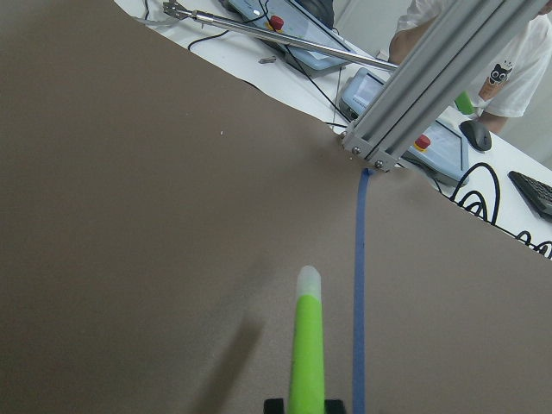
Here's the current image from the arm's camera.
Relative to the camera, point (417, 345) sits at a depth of 13.0 inches.
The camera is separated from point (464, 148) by 34.8 inches.
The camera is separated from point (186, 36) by 26.8 inches.
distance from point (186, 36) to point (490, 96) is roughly 41.8 inches
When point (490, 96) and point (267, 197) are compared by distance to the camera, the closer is point (267, 197).
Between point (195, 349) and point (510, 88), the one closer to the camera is point (195, 349).
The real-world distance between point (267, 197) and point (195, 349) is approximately 6.1 inches.
